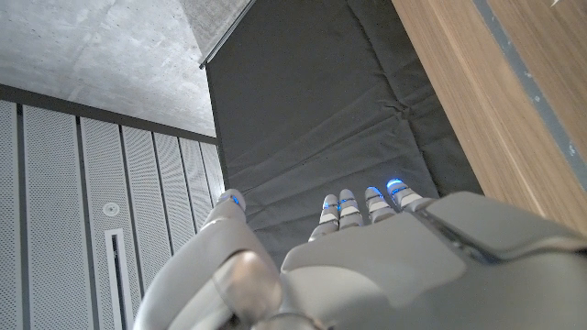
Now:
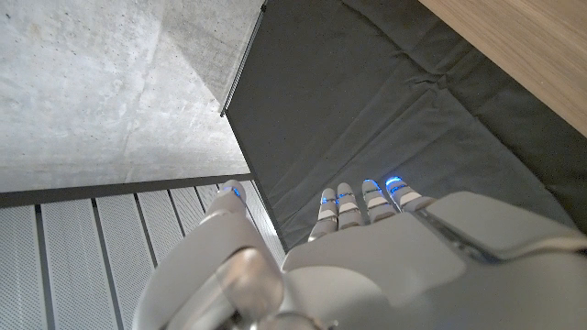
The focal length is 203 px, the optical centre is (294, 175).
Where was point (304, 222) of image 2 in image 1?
[256, 199]
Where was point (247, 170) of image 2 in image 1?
[213, 134]
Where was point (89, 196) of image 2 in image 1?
[14, 100]
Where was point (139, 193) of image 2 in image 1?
[83, 118]
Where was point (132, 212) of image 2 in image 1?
[69, 135]
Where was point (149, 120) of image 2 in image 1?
[113, 40]
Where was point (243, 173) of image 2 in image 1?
[209, 136]
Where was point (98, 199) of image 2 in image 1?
[27, 107]
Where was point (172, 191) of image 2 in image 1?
[125, 128]
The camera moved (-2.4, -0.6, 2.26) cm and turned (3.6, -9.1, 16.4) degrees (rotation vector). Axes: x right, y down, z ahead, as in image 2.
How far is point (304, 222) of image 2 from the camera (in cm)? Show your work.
Same point in image 1: (256, 199)
Lens distortion: small
With the camera's turn undone = (256, 199) rotated by (-3.6, 9.1, -16.4) degrees = (298, 217)
Shift in x = 298 - 304 = -6 px, too small to triangulate
Depth by eye ≈ 83.7 cm
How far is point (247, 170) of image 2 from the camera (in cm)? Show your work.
Same point in image 1: (213, 134)
Lens distortion: small
With the camera's turn undone = (213, 134) rotated by (-3.6, 9.1, -16.4) degrees = (243, 167)
Shift in x = 243 - 247 = -4 px, too small to triangulate
Depth by eye ≈ 208.0 cm
